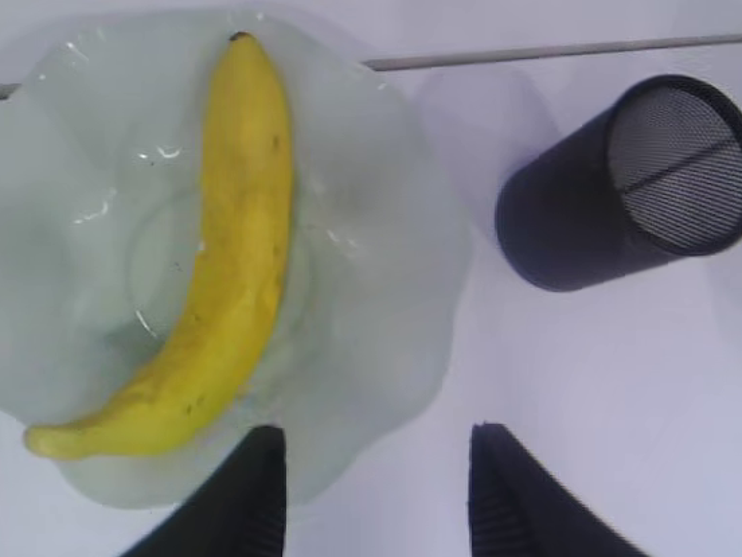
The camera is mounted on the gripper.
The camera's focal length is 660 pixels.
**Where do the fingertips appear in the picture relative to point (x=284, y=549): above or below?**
Above

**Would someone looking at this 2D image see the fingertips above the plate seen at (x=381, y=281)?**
No

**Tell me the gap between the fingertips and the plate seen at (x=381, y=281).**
Approximately 19.9 cm

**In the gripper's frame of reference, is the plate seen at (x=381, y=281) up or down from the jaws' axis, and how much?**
Down by 3.3 cm

